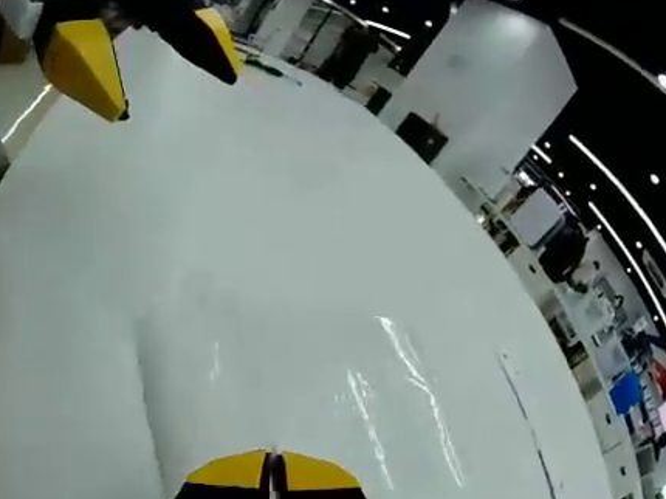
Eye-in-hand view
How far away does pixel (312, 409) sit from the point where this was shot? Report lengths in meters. 0.186
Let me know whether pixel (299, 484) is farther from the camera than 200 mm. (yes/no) No.
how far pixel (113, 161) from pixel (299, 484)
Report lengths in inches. 11.2
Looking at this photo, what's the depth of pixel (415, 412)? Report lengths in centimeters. 24.0
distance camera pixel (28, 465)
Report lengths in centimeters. 6.7
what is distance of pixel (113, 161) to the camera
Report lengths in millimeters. 236
